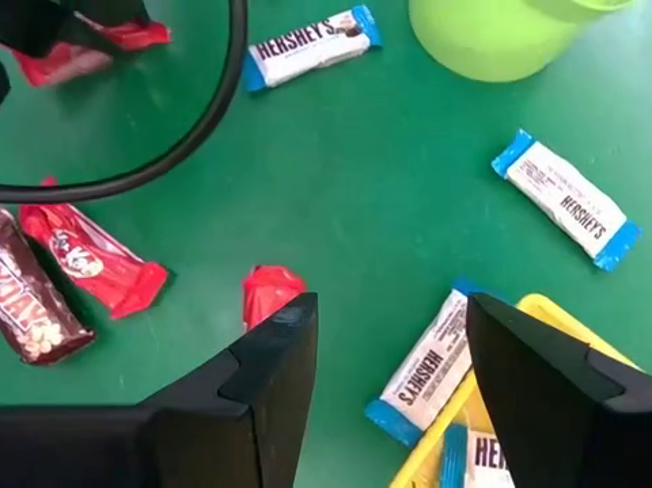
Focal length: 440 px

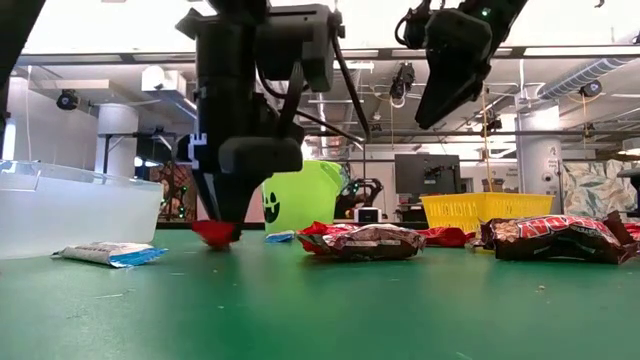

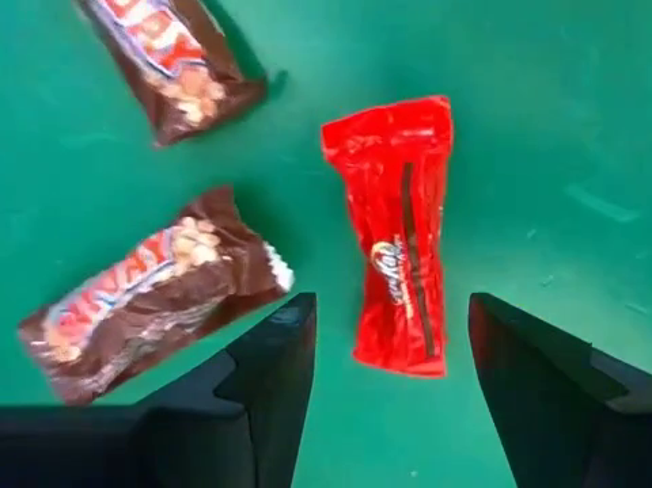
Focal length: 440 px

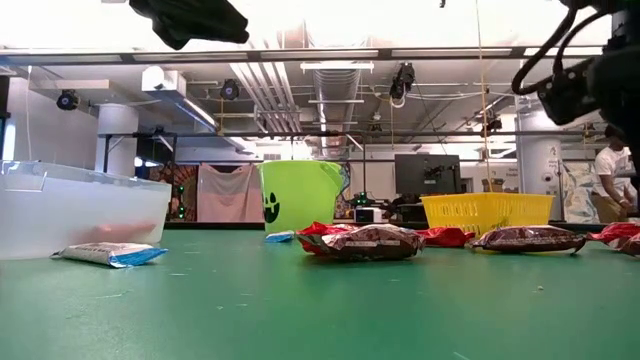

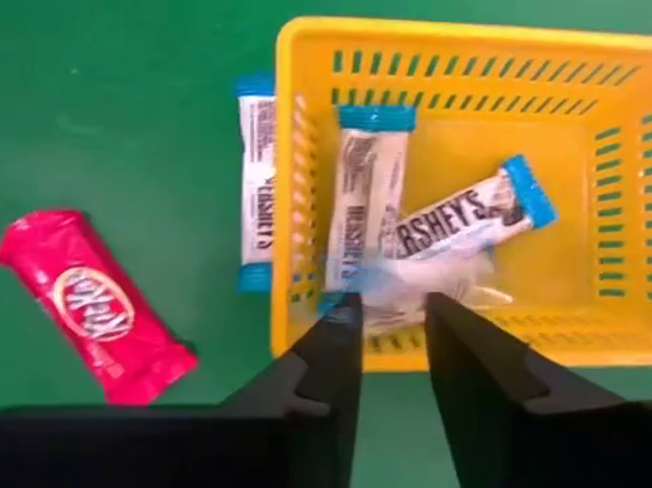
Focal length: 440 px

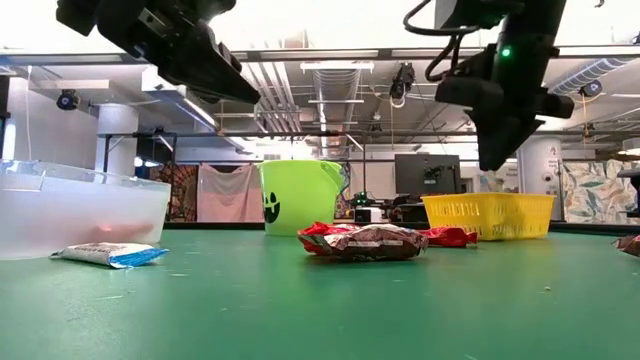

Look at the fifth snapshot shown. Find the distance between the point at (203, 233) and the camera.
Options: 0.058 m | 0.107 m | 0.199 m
0.199 m
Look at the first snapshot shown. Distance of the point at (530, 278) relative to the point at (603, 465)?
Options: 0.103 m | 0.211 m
0.211 m
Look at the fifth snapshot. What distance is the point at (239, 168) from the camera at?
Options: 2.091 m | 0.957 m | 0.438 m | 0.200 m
0.200 m
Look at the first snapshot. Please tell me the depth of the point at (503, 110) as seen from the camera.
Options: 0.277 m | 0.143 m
0.277 m
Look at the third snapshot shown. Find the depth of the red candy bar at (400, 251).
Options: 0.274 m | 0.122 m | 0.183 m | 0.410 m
0.122 m
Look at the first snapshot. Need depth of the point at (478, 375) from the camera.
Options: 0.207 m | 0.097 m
0.097 m
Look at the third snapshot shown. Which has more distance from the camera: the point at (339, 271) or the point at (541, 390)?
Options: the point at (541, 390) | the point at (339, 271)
the point at (339, 271)
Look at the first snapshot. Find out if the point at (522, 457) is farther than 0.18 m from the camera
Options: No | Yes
No
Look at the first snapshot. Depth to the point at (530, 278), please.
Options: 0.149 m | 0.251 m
0.251 m
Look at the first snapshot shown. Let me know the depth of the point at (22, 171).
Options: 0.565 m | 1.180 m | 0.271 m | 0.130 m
0.271 m
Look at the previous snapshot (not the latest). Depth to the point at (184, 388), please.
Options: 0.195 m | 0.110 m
0.195 m
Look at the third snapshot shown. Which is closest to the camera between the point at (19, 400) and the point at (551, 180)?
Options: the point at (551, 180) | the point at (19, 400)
the point at (551, 180)
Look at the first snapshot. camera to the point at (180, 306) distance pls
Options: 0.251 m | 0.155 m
0.251 m
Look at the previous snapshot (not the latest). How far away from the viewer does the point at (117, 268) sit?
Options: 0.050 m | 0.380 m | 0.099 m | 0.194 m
0.194 m
